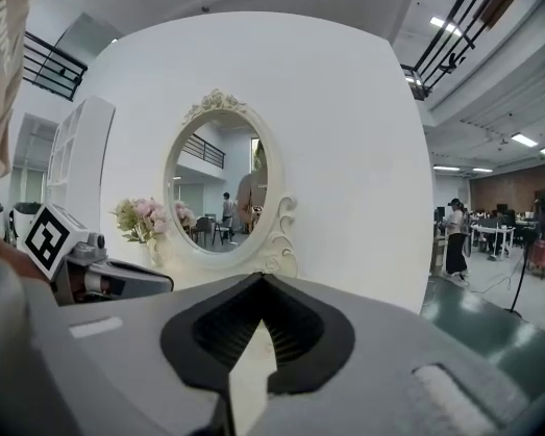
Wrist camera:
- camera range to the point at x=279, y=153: 49.8 cm
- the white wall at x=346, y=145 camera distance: 49.2 cm
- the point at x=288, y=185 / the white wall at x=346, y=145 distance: 25.5 cm
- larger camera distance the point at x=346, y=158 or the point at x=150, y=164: the point at x=150, y=164
